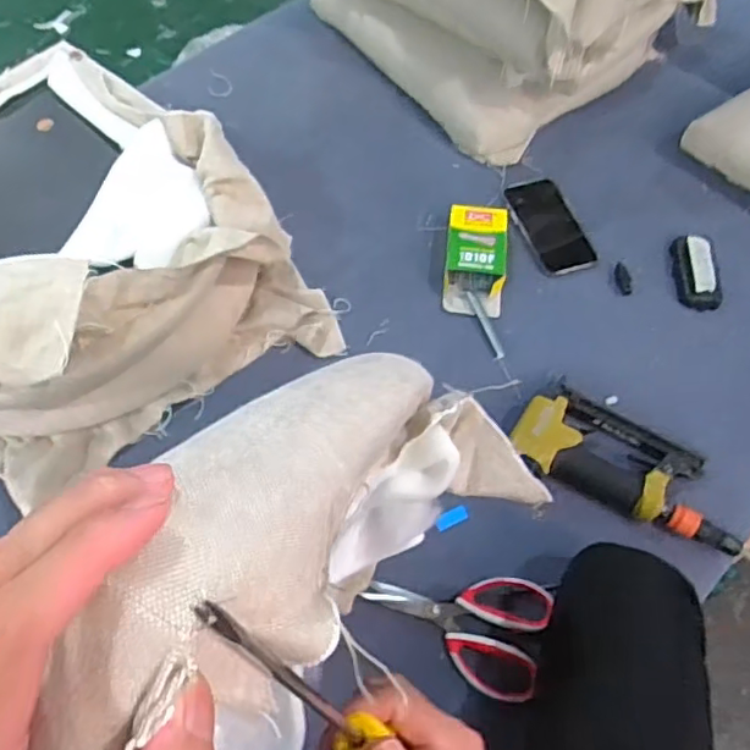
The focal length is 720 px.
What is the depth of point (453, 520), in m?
0.773
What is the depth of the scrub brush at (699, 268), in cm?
94.4
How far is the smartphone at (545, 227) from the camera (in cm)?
99.0
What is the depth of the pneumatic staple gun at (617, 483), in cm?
78.7
